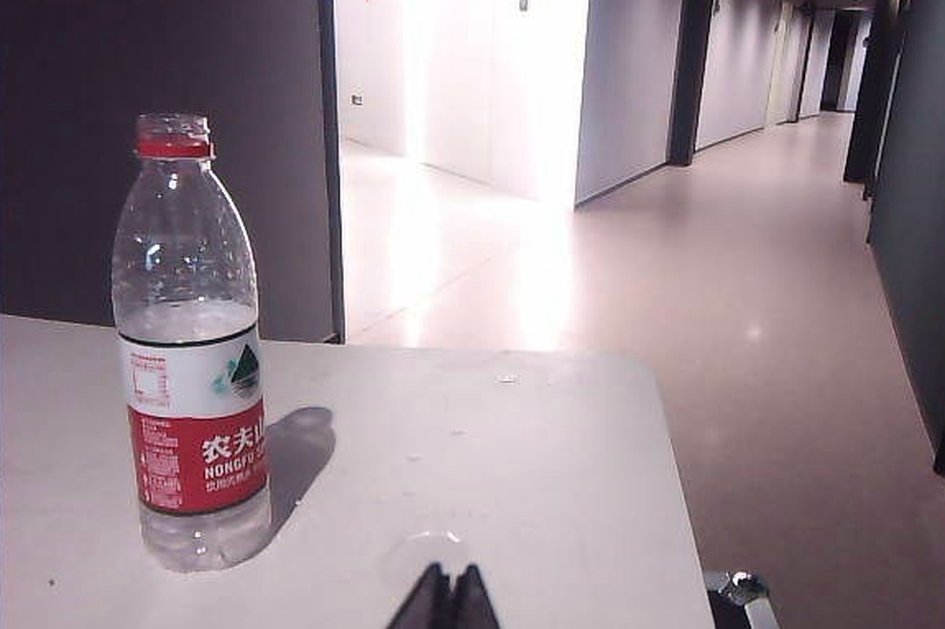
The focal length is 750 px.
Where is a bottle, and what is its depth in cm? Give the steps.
Position in the image: (183, 265)
Endpoints: (171, 114), (203, 568)
Size in the image = √((203 - 171)² + (568 - 114)²) = 455 px
Actual size ≈ 22.8 cm
Distance from the camera = focal length · actual size / size in the image = 750 · 22.8 / 455 = 37.6 cm
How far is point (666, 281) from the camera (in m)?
3.817
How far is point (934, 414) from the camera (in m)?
2.233
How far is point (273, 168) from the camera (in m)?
2.201
